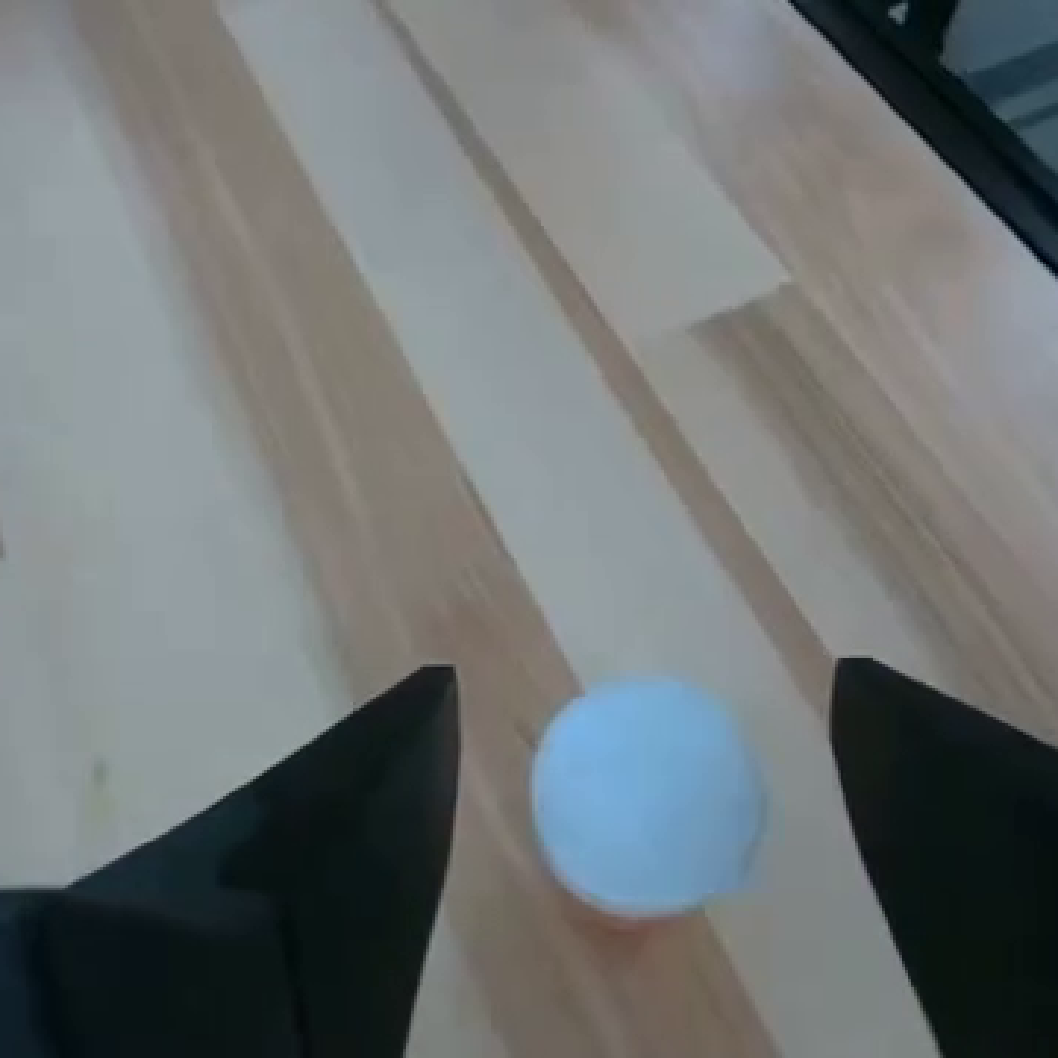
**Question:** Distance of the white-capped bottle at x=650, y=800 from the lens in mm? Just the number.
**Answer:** 106

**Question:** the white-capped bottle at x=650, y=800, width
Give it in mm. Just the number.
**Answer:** 27

